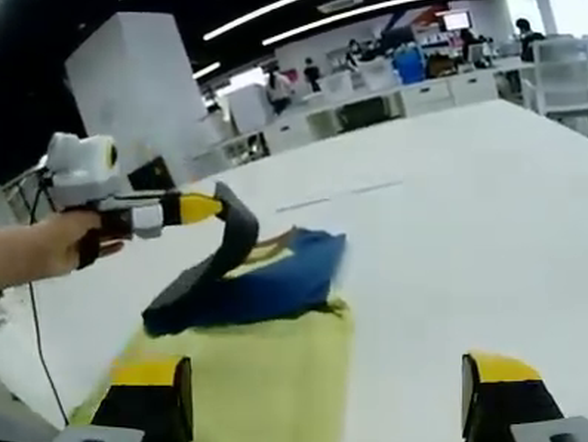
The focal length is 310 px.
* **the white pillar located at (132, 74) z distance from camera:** 2593 mm
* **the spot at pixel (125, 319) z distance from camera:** 501 mm
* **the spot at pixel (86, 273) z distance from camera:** 854 mm
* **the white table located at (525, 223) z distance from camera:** 327 mm
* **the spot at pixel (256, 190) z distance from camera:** 896 mm
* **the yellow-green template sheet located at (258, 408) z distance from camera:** 249 mm
